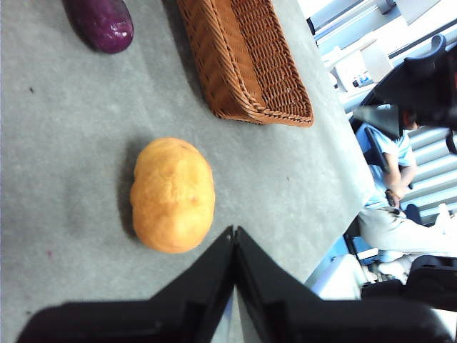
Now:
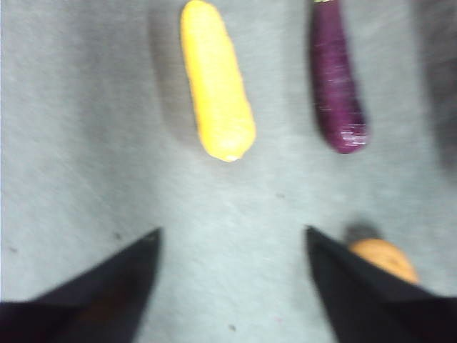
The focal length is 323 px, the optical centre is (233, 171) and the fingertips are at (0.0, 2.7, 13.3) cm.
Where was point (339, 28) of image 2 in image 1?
out of view
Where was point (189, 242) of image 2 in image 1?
out of view
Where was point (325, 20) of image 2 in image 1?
out of view
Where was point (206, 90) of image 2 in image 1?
out of view
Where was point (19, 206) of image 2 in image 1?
out of view
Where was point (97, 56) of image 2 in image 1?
out of view
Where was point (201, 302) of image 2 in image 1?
out of view
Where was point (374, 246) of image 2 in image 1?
[169, 142]
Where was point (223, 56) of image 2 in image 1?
out of view
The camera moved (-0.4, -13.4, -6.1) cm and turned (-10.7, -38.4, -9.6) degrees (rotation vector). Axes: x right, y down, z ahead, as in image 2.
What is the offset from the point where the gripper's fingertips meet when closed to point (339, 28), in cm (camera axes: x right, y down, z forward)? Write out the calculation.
In image 1: out of view, so can't triangulate
Depth by eye ~ 30.7 cm
Right of the camera ~ 9.9 cm
Down from the camera ~ -13.5 cm
From the fingertips = (right, down, depth) - fingertips = (9.9, -13.5, 30.7) - (0.0, 2.7, 13.3) = (9.9, -16.2, 17.4) cm
Would closing now pinch that exact spot? no
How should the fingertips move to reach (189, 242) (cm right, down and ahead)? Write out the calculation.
In image 1: out of view, so can't triangulate
Depth by eye ~ 28.0 cm
Right of the camera = (x - centre x) * depth / focal length = (189 - 233) * 28.0 / 323 = -3.8 cm
Down from the camera = (y - centre y) * depth / focal length = (242 - 171) * 28.0 / 323 = 6.2 cm
From the fingertips = (right, down, depth) - fingertips = (-3.8, 6.2, 28.0) - (0.0, 2.7, 13.3) = (-3.8, 3.5, 14.7) cm
Would closing now pinch that exact spot? no
